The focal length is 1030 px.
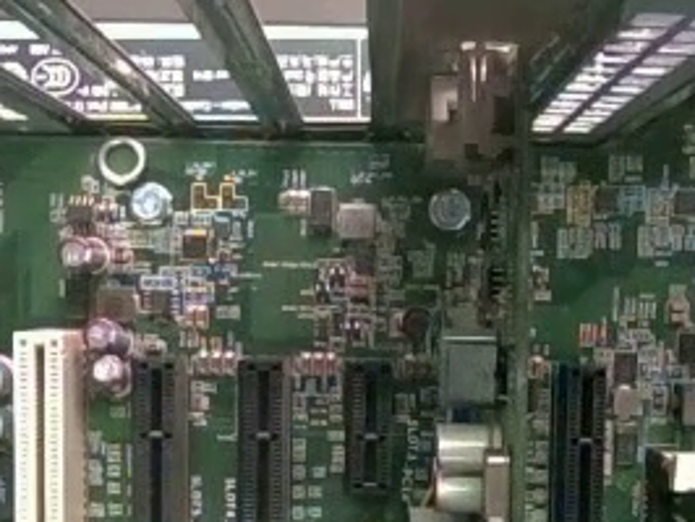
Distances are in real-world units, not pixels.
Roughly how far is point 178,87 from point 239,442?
7.3 cm

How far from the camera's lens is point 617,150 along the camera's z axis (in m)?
0.204

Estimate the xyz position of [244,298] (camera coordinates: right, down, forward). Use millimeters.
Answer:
(-20, 8, 205)

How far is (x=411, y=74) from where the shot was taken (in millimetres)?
154

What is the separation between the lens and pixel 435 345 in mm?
204

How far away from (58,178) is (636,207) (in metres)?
0.114

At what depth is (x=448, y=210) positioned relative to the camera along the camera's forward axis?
7.99 inches

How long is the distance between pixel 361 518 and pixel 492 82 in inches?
3.71

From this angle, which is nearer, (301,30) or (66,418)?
(301,30)

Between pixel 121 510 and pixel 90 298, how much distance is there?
0.140 ft

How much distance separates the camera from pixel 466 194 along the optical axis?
20.4 cm

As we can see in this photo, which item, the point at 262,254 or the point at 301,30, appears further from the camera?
the point at 262,254

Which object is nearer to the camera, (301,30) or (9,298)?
(301,30)

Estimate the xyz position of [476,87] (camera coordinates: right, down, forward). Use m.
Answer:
(0.019, -0.026, 0.156)

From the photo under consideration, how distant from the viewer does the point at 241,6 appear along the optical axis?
0.390ft

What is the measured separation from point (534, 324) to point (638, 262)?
24mm

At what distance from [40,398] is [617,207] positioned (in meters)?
0.117

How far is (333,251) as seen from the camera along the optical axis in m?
0.205

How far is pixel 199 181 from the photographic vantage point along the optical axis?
0.206 metres

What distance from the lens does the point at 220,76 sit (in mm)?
156

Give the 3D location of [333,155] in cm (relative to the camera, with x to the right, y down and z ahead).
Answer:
(-0.3, -2.0, 20.5)
